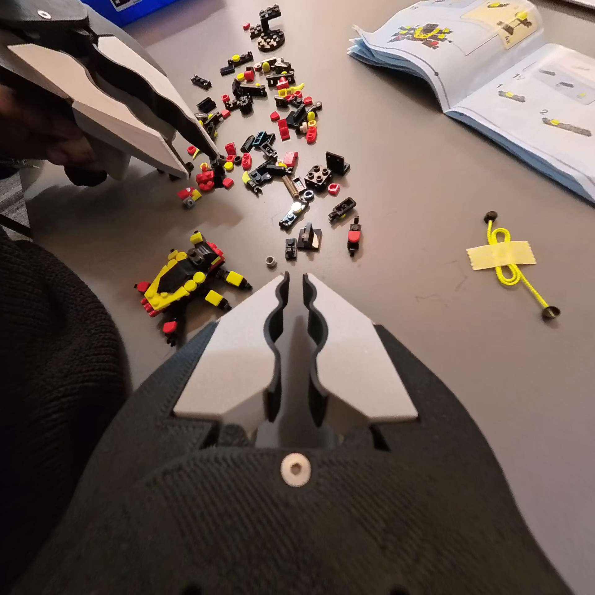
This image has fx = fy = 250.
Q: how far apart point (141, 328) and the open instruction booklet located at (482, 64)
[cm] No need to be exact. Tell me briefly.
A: Around 34 cm, point to point.
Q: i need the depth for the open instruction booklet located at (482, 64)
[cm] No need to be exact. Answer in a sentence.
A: I'd estimate 20 cm.
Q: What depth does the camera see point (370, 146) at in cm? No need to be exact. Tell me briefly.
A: About 21 cm from the camera.
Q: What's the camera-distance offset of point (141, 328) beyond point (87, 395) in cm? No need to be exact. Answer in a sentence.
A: My estimate is 4 cm.
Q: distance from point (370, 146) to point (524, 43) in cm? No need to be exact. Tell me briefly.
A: Just about 15 cm.
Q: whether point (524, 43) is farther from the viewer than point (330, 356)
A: yes
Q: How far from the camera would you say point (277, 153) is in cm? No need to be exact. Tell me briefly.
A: About 22 cm.
